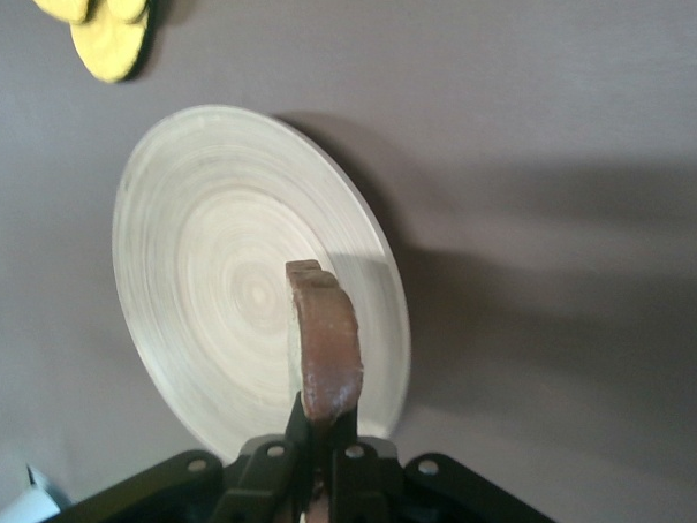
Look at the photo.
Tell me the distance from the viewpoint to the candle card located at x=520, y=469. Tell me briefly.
There isn't a candle card in this view.
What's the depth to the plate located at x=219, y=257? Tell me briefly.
Somewhere near 38.3 cm.
